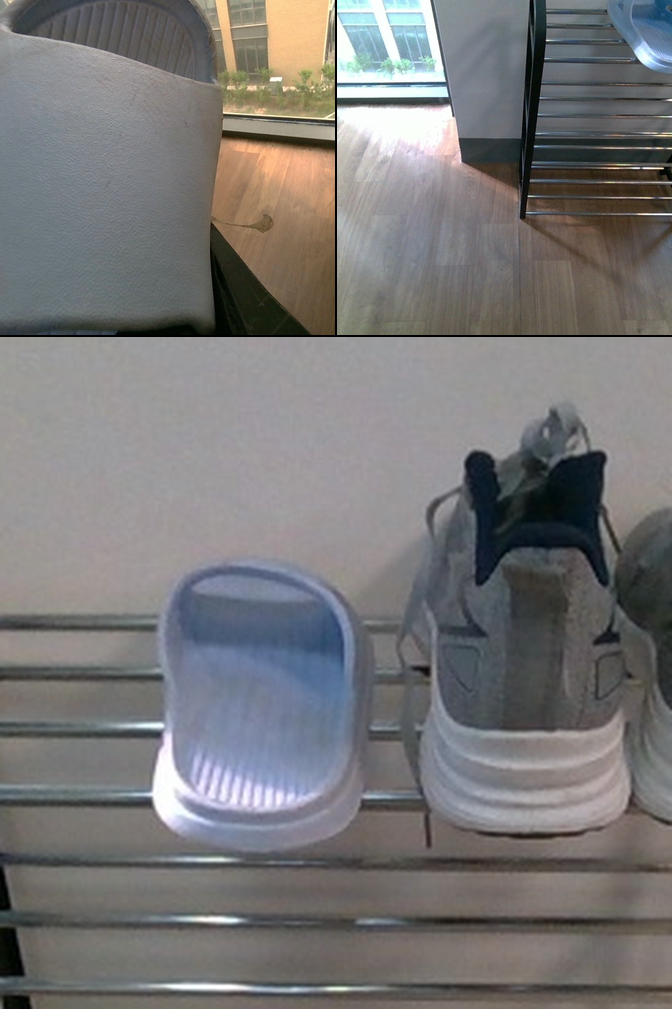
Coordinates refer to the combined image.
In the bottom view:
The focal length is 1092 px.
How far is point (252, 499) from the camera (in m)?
0.576
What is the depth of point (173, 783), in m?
0.415
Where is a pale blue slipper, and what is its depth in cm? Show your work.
Position in the image: (263, 701)
Edges: (165, 704), (369, 711)
Size in the image = sqrt((369 - 165)^2 + (711 - 704)^2) = 204 px
Actual size: about 8.8 cm
Distance from the camera = focal length * actual size / size in the image = 1092 * 8.8 / 204 = 47.1 cm
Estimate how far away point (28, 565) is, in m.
0.597
